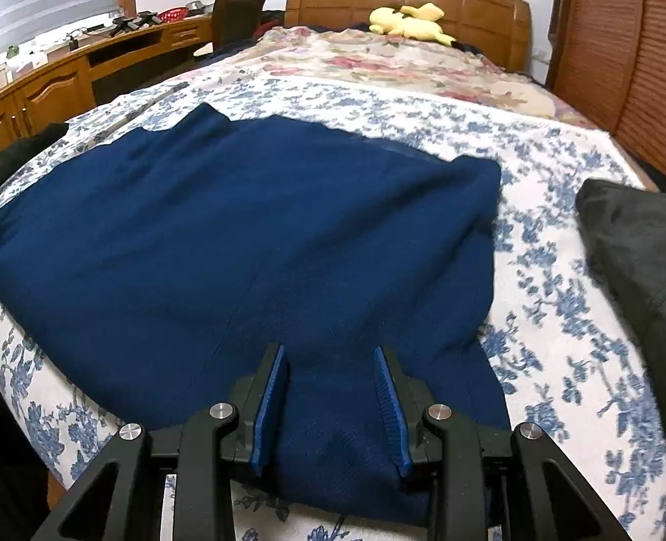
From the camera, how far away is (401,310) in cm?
14.0

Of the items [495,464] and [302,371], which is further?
[302,371]

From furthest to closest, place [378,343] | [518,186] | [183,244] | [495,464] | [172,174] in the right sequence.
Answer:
[518,186], [172,174], [183,244], [378,343], [495,464]

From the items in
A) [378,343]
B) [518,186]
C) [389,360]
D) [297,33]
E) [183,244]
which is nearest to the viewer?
[389,360]

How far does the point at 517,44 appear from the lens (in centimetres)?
116.1

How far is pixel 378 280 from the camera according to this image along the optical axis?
5.92 inches

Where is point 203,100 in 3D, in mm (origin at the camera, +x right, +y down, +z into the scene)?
(-265, -349, 525)

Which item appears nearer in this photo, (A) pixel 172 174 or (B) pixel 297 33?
(A) pixel 172 174

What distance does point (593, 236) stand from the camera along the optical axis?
0.662ft

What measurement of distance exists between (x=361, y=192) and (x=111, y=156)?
0.30 meters

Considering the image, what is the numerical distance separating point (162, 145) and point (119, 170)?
5.2 cm

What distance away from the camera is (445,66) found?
1.01 m

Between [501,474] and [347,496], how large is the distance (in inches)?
2.02

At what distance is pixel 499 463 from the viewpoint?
0.06m

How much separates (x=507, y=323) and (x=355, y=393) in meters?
0.11

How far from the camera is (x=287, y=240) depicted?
169 mm

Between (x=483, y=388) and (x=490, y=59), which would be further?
(x=490, y=59)

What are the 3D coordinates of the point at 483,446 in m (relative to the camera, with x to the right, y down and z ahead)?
(0.040, 0.046, 0.065)

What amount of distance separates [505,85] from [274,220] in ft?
3.23

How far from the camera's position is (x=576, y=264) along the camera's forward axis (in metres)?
0.21

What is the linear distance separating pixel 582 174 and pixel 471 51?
1293 millimetres

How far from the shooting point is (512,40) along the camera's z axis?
1155 mm

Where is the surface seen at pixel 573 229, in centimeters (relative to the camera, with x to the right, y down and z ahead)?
(25.0, -4.4, 24.9)
